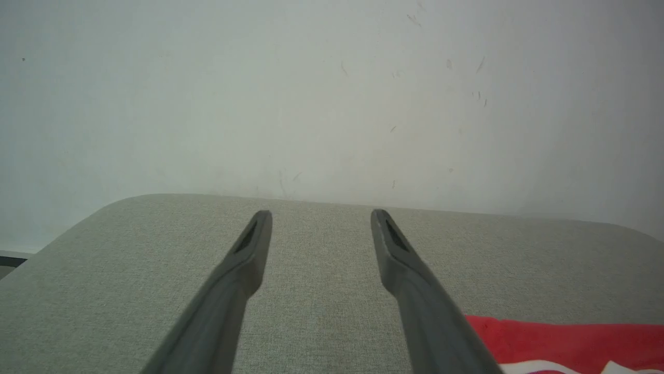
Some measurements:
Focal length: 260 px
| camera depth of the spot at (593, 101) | 51 cm |
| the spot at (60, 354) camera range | 19 cm |
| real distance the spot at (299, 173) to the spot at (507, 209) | 53 cm |
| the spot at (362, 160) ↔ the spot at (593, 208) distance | 63 cm |
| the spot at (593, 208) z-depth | 63 cm |
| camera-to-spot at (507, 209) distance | 63 cm |
